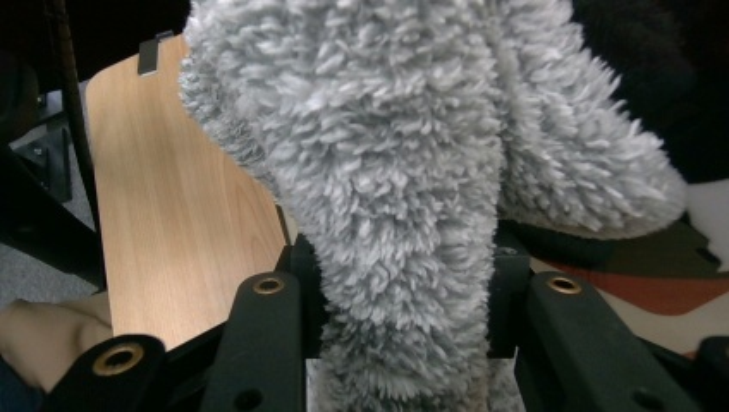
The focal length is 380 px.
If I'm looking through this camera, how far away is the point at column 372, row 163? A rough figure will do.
Around 7 cm

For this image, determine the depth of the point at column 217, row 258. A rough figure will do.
Around 29 cm

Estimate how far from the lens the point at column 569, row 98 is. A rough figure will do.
Around 7 cm

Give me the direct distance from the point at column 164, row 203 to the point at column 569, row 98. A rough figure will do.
Around 33 cm

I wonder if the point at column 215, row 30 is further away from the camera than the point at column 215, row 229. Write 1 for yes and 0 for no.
0

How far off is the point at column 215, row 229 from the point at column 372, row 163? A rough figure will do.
Around 27 cm

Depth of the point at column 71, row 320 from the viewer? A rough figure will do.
Around 29 cm

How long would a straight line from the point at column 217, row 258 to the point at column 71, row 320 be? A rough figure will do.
Around 13 cm

